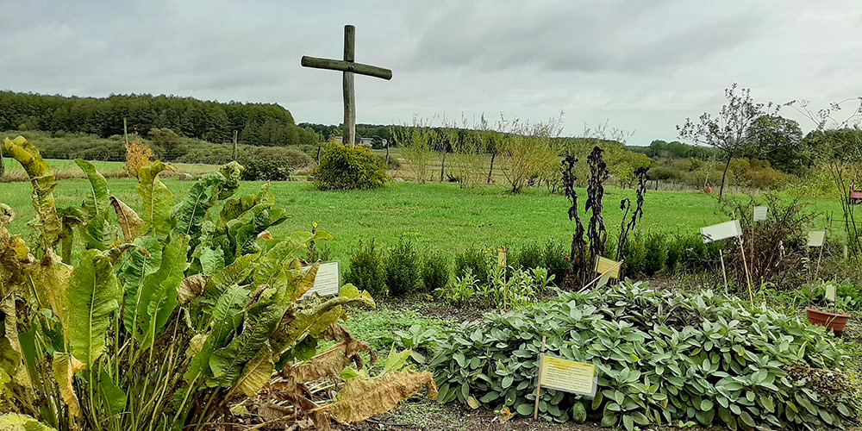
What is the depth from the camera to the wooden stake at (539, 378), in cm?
250.6
